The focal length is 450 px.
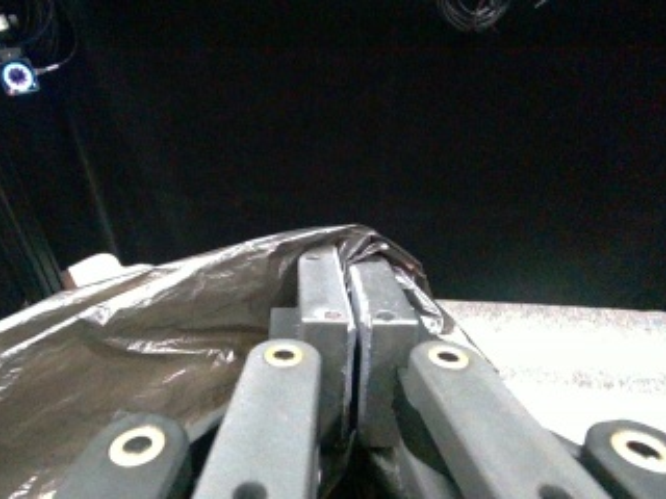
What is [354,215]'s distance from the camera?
3.836 ft

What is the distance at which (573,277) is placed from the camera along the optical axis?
123.5 cm

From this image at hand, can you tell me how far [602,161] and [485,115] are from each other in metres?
0.284

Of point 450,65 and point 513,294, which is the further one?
point 513,294

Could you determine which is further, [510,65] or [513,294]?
[513,294]

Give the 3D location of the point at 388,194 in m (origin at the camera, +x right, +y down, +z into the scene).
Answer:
(0.132, -0.135, 1.128)

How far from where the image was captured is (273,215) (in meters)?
1.191

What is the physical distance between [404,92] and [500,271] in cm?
55.1

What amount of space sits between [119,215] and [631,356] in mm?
1386

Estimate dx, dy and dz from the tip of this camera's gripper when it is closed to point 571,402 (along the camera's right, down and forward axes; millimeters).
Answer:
(253, 157, 390)

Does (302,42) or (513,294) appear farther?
(513,294)

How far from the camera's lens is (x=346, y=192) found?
113.5cm

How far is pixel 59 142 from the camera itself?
43.90 inches

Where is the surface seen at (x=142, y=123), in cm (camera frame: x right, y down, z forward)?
(-46.9, -31.0, 107.4)

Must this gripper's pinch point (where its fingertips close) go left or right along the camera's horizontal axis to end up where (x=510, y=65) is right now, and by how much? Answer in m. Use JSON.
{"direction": "right", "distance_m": 0.357}

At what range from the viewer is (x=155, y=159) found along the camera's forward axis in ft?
3.704

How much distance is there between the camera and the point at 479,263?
48.26 inches

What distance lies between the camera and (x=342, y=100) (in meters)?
1.004

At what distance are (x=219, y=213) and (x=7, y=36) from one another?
1.999 ft

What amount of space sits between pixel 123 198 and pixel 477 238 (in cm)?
95.2

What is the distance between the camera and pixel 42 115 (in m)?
1.066

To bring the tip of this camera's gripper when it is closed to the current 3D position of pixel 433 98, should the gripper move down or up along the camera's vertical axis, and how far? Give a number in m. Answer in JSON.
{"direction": "up", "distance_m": 0.329}

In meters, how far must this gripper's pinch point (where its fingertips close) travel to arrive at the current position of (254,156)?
1.029

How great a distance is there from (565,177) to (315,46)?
634 mm

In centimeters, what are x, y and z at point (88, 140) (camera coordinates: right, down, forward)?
(-63.0, -28.2, 111.0)
